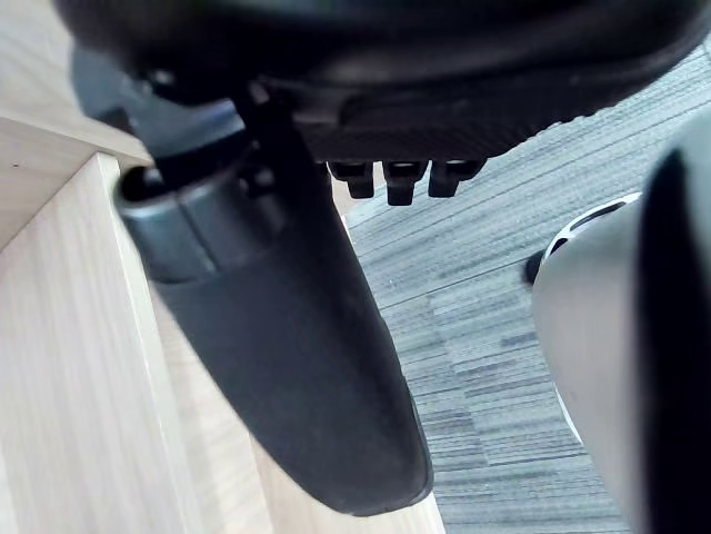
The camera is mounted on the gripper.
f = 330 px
Camera-wise, point (83,388) or point (387,259), which is closer?
A. point (83,388) B. point (387,259)
A. point (83,388)
depth from camera for point (447,316)
A. 29.8 cm B. 61.8 cm C. 42.9 cm D. 20.7 cm
B. 61.8 cm
Can you tell me which is farther away, point (369,216) or point (134,316)?
A. point (134,316) B. point (369,216)
B. point (369,216)
between point (123,145) and point (558,213) which is further from camera
A. point (558,213) B. point (123,145)
A. point (558,213)
how far between point (387,259) and point (558,213)
A. 30.3 cm B. 17.7 cm
A. 30.3 cm
What's the spatial distance between point (123,145) and point (83,388)?
A. 67.1 cm B. 22.5 cm C. 38.8 cm
B. 22.5 cm
